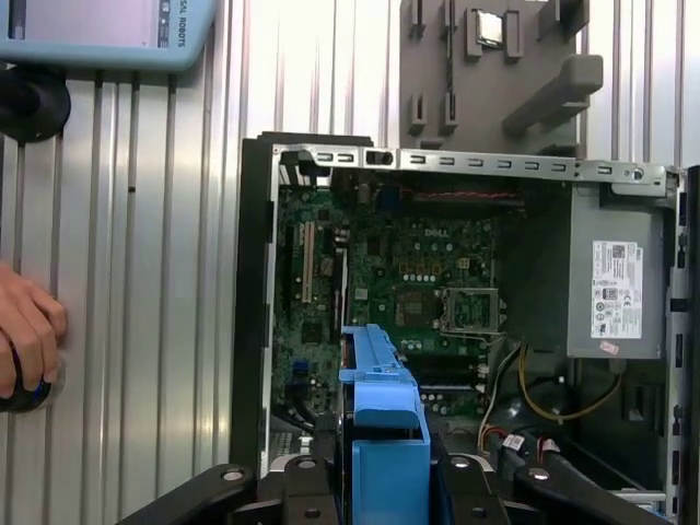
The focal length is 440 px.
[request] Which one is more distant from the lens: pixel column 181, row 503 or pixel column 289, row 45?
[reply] Pixel column 289, row 45
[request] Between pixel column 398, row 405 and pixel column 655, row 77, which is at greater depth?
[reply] Pixel column 655, row 77
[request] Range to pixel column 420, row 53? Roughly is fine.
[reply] 491 mm
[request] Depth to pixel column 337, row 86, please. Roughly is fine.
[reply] 493 mm
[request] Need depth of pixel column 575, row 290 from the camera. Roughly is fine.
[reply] 343 mm
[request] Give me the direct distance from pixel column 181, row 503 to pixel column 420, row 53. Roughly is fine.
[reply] 509 mm
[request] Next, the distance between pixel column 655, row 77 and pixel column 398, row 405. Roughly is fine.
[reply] 594 mm
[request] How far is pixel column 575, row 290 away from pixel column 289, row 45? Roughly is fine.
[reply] 397 mm
